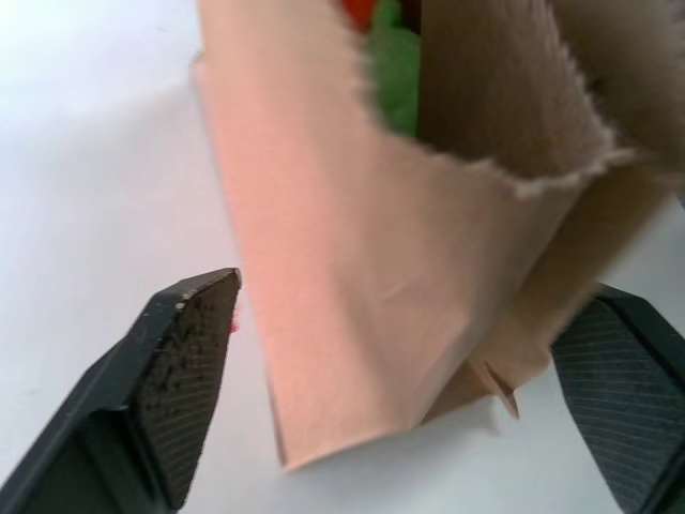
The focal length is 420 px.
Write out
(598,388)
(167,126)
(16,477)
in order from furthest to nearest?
(167,126) → (598,388) → (16,477)

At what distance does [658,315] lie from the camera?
7.2cm

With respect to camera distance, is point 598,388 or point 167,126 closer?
point 598,388

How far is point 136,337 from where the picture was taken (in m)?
0.064

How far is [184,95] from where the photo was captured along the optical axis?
218 mm

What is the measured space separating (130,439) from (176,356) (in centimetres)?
1.3

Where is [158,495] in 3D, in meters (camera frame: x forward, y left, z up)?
(0.065, 0.029, -0.037)

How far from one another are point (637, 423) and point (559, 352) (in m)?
0.020

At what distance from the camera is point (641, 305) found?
7.3cm

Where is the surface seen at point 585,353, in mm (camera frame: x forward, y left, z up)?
(78, -45, -18)

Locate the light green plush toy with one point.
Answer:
(399, 65)

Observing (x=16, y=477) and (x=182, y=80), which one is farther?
(x=182, y=80)

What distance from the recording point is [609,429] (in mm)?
72

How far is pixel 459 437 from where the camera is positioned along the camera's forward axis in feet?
0.476

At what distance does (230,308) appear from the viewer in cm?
9.5

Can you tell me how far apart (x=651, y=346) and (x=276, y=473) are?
11.4cm

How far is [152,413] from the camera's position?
61 mm

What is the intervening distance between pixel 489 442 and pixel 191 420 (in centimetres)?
11.1
